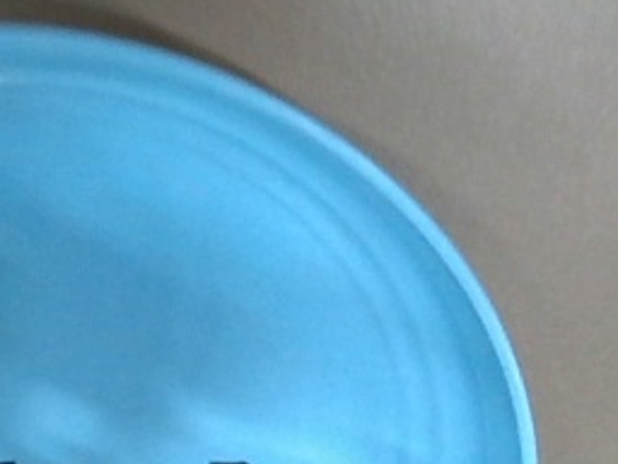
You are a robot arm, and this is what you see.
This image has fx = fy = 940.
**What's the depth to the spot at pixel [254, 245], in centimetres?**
roughly 18.4 cm

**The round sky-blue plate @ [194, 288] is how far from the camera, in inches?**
roughly 7.3 in

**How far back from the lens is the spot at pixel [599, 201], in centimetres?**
roughly 19.4 cm

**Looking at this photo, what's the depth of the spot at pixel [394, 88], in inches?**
roughly 7.1 in

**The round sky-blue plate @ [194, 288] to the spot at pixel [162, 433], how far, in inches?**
roughly 1.3 in

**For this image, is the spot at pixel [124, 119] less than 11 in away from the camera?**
yes

